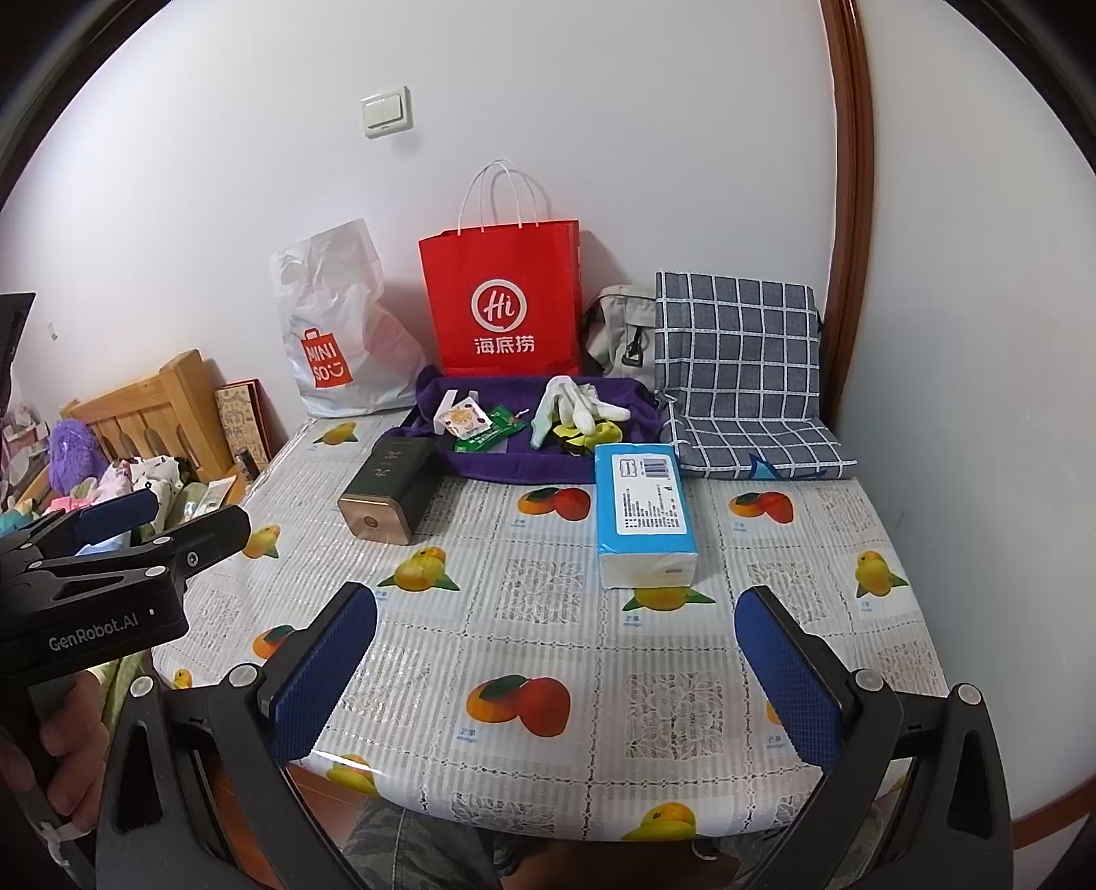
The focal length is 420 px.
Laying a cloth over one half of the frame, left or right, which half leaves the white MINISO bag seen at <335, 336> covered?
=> Left.
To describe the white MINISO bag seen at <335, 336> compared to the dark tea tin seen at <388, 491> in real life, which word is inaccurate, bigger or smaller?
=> Smaller.
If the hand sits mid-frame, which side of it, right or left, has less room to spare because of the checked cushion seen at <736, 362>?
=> Right.
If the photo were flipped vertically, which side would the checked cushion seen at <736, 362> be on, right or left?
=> Right.
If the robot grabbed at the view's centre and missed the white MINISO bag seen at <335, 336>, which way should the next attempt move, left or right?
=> Left.
